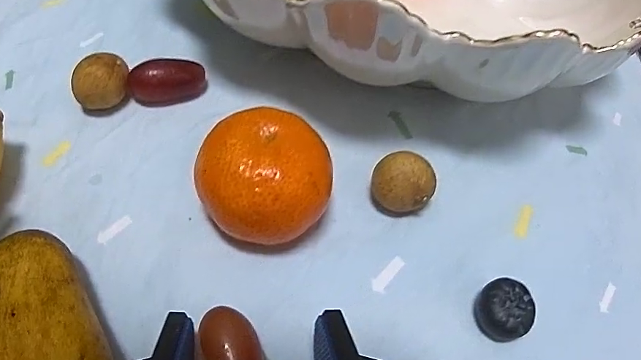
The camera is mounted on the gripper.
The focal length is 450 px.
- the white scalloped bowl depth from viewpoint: 22.3 centimeters
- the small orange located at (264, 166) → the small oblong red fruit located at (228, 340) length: 5.1 centimeters
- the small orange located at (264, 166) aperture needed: 4.3 centimeters
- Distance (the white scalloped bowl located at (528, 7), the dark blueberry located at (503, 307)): 20.3 centimeters
